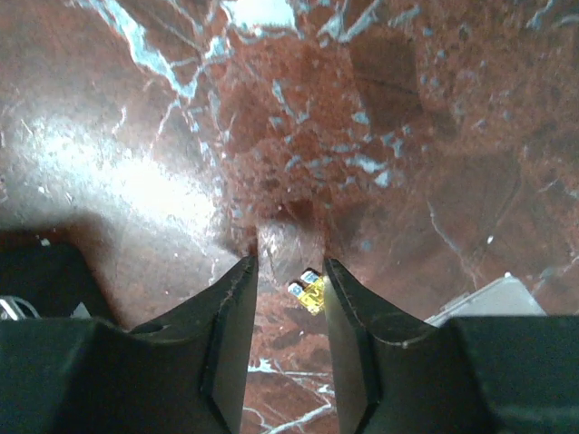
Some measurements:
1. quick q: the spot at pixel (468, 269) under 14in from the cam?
Yes
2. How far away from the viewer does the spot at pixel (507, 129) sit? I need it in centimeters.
12.4cm
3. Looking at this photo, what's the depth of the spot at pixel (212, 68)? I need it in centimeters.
11.3cm
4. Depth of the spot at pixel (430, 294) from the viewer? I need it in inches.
6.4in
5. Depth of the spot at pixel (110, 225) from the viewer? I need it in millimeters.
140mm
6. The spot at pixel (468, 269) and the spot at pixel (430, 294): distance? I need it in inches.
0.8in
